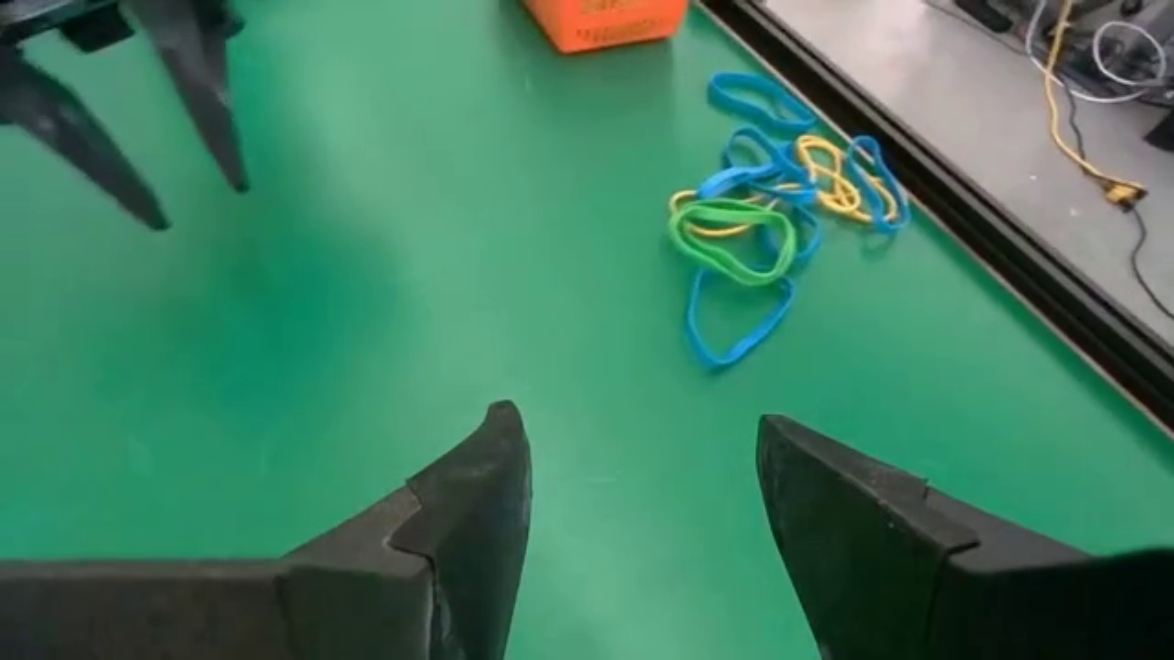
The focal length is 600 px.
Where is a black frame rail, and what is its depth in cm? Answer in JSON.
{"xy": [1097, 327], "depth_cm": 29.9}
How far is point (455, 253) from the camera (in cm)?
29.5
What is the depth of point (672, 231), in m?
0.299
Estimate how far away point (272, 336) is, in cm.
25.8
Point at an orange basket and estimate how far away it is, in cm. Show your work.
Position in the image: (589, 35)
Edges: (542, 26), (677, 26)
Span in pixels = 677 - 542 = 135 px
Actual span: about 9.5 cm
Depth = focal length * actual span / span in pixels = 600 * 9.5 / 135 = 42.2 cm
